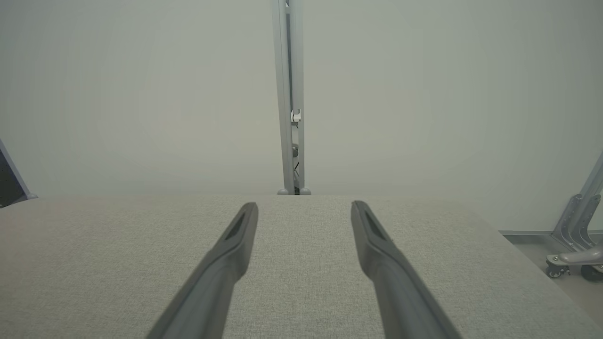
Operator: what is distance between point (x=150, y=20) and point (x=270, y=133)
(in mm)
Robot: 425 mm
Operator: Is point (x=424, y=233) more remote from the camera than point (x=150, y=20)?
Robot: no
Operator: Find the real distance, not the image one, between point (x=247, y=303) and point (x=46, y=14). (in mm)
Robot: 932 mm
Operator: When you look at this photo, can you tell me which of the two, point (x=482, y=270) or point (x=270, y=133), is positioned farther away from the camera that took it?
Robot: point (x=270, y=133)
Operator: Which is further into the scene, point (x=268, y=131) or point (x=247, y=303)?
Robot: point (x=268, y=131)
Operator: How far into the scene is point (x=46, y=14), counting from the camera (mm)?
Robot: 580 mm
